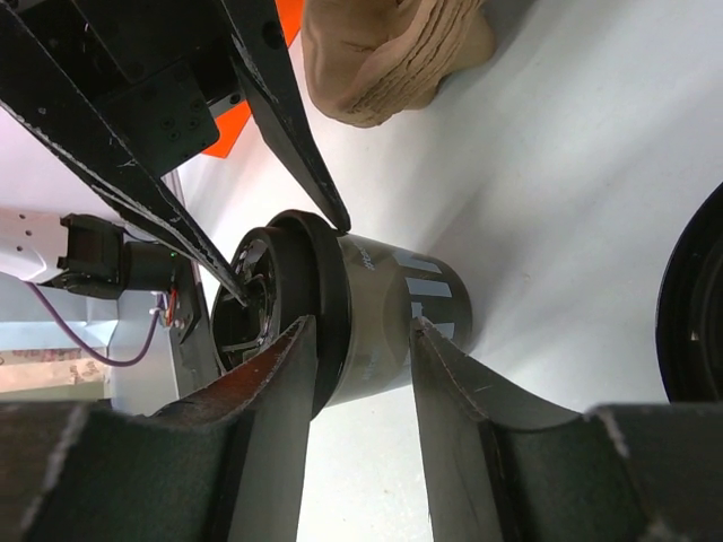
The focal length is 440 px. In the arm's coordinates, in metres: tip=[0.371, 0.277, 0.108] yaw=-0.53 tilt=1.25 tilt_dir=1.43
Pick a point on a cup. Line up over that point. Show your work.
Cup: at (390, 305)
Going straight down, the gripper lands at: (511, 331)
Error right in the picture ≈ -0.009 m
Error up in the picture ≈ 0.009 m
Picture right, in the arm's axes = (cos(yaw), sin(yaw)) = (cos(-0.53), sin(-0.53)) = (0.863, -0.506)
Picture up, in the arm's axes = (-sin(yaw), cos(yaw)) = (0.506, 0.863)
Move = error right × picture right + error up × picture up = -0.009 × (0.863, -0.506) + 0.009 × (0.506, 0.863) = (-0.003, 0.012) m
Goal = tip + move = (0.371, 0.277) + (-0.003, 0.012) = (0.368, 0.289) m
Distance to move = √((-0.003)² + 0.012²) = 0.012 m
Lined up before moving (within 0.02 m)? 0.012 < 0.02, so yes
